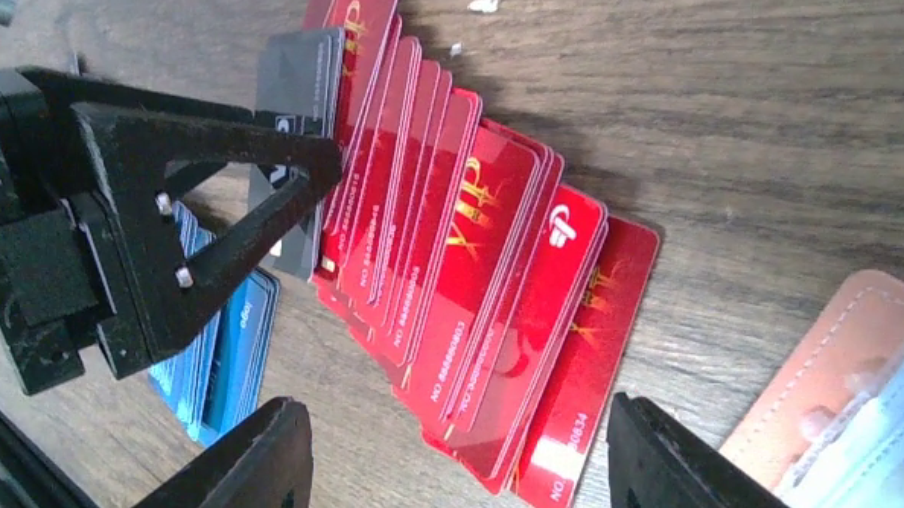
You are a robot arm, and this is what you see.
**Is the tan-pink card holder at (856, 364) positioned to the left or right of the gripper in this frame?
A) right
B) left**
A)

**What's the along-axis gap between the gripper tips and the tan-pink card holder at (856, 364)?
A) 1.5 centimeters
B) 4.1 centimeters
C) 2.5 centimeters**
C)

